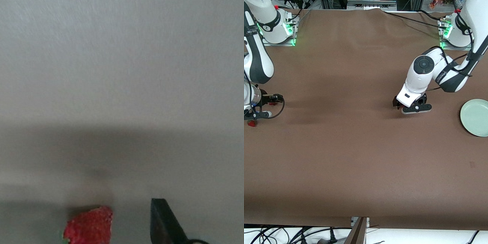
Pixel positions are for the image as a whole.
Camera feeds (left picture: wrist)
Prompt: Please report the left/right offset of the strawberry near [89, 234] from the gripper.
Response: 14 mm right

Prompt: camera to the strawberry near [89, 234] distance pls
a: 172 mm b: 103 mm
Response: a: 172 mm

